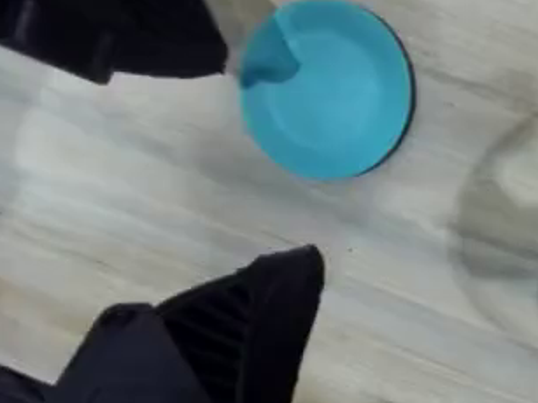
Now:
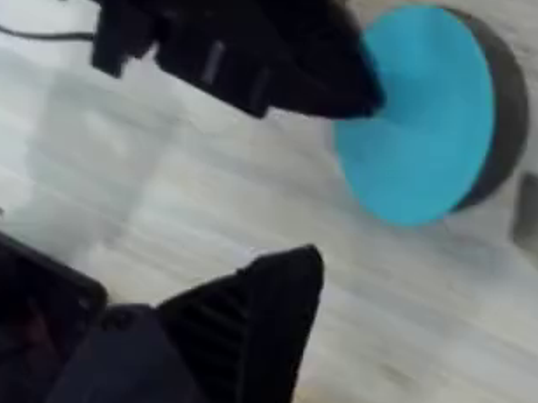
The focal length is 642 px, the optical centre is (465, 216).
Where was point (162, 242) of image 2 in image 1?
[47, 217]
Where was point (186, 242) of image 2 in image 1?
[77, 217]
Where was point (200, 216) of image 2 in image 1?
[95, 190]
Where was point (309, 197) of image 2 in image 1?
[216, 172]
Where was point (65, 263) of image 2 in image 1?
out of view
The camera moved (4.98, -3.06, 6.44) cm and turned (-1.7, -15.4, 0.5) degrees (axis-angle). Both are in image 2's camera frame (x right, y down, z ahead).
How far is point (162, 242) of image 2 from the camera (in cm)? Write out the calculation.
Match in image 1: (47, 217)
Lens distortion: small
With the camera's turn undone = (47, 217) rotated by (1.7, 15.4, -0.5) degrees = (260, 201)
Shift in x = 260 - 162 = 98 px
Pixels from centre = 260 - 465 = -205 px
Depth = (focal length * move right - pixels from centre * move ahead) / shift = (642 * 4.98 - (-205) * 6.44) / 98 = (3197.16 - (-1320.2)) / 98 = 4517.36 / 98 = 46.1 cm
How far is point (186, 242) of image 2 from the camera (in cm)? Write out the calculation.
Match in image 1: (77, 217)
Lens distortion: small
With the camera's turn undone = (77, 217) rotated by (1.7, 15.4, -0.5) degrees = (284, 201)
Shift in x = 284 - 186 = 98 px
Pixels from centre = 284 - 465 = -181 px
Depth = (focal length * move right - pixels from centre * move ahead) / shift = (642 * 4.98 - (-181) * 6.44) / 98 = (3197.16 - (-1165.64)) / 98 = 4362.8 / 98 = 44.5 cm
